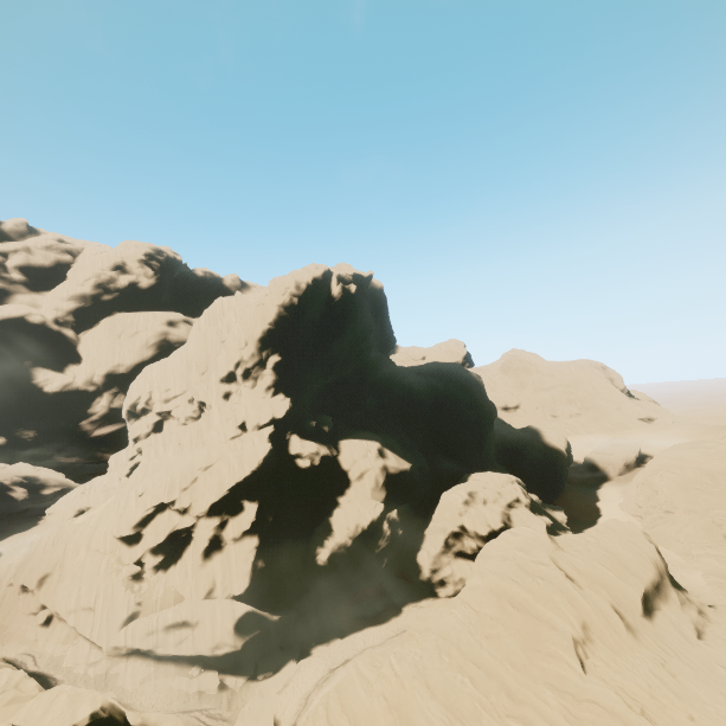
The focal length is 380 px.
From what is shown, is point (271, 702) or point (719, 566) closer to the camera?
point (271, 702)

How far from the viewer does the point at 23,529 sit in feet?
183

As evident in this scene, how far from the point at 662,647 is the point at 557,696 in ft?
27.4

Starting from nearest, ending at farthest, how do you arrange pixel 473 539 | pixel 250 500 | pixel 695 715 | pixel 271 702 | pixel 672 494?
pixel 695 715, pixel 271 702, pixel 250 500, pixel 473 539, pixel 672 494

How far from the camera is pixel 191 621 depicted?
34.7 m

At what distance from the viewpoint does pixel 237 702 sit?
31.6 meters

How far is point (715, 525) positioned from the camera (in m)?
42.5

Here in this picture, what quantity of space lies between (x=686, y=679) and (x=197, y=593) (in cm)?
3768

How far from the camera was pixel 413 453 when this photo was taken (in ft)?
182

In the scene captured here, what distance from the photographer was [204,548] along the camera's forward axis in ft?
127

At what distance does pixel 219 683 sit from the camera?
3290cm

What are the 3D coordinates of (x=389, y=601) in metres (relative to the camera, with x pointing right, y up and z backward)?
(2.96, -27.22, -42.86)

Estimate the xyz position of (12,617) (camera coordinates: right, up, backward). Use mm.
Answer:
(-35535, -25851, -37725)

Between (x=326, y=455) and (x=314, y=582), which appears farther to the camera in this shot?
(x=326, y=455)

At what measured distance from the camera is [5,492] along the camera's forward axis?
59.8 meters

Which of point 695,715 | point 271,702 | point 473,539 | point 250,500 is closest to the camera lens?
point 695,715

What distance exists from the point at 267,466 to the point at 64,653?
948 inches

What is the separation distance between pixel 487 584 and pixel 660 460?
134ft

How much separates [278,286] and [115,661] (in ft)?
140

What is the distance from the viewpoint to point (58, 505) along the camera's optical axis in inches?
2061

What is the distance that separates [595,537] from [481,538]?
51.9 feet

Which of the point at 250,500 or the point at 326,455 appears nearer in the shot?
the point at 250,500

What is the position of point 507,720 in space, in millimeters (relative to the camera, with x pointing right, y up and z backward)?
(7274, -18044, -18878)
